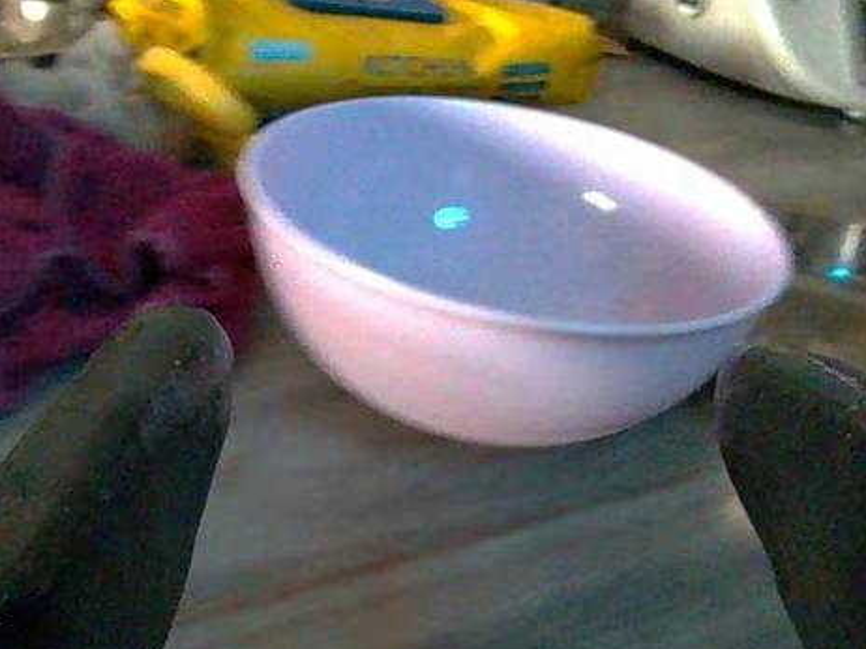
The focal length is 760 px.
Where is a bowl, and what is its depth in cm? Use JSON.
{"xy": [507, 274], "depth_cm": 25.3}
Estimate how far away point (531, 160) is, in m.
0.263
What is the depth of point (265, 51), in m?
0.337
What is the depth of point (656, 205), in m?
0.250
